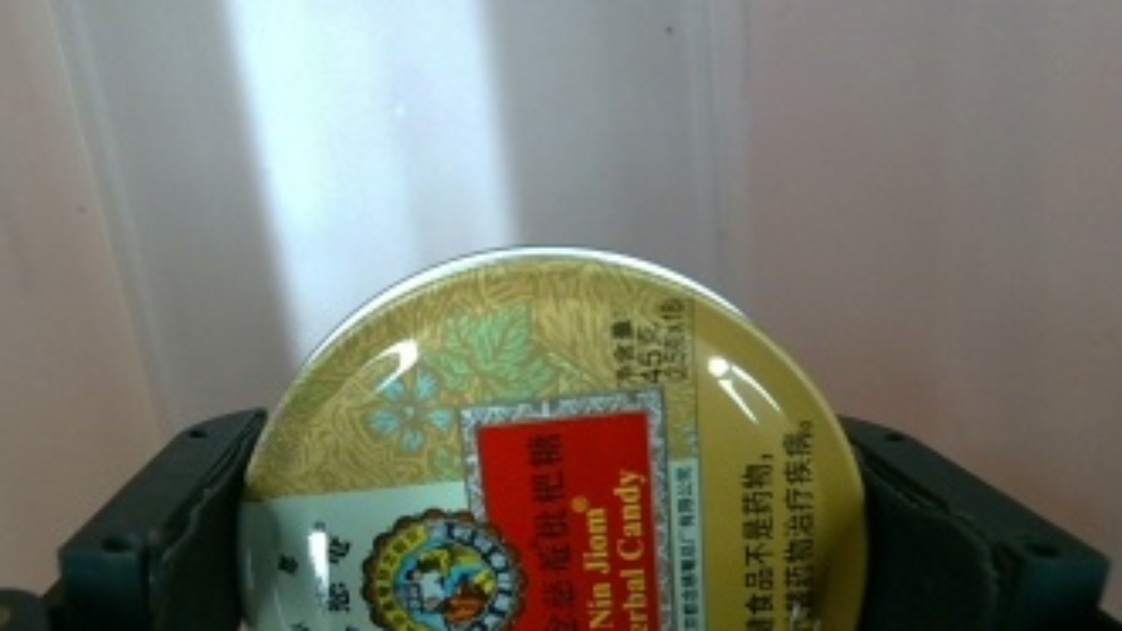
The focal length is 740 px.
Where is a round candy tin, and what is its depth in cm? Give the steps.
Position in the image: (554, 537)
Opposite edges: (242, 529), (862, 529)
Size in the image = 862 - 242 = 620 px
True size ≈ 6.1 cm
Distance = focal length × true size / size in the image = 740 × 6.1 / 620 = 7.3 cm
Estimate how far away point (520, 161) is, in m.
0.169
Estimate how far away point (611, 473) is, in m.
0.069
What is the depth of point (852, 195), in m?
0.170
